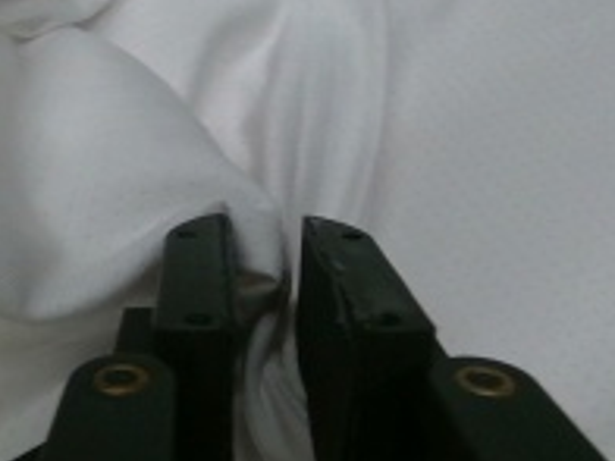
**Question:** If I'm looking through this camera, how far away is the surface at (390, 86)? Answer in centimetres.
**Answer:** 13.9 cm

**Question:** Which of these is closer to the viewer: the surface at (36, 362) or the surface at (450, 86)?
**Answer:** the surface at (36, 362)

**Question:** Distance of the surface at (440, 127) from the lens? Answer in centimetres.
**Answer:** 13.7 cm

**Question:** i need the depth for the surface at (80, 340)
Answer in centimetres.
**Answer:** 9.6 cm

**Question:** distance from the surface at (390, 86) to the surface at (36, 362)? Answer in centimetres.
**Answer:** 8.6 cm

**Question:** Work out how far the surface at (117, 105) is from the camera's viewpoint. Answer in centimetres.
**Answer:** 11.6 cm

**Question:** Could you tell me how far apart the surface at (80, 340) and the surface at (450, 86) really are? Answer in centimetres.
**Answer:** 8.9 cm

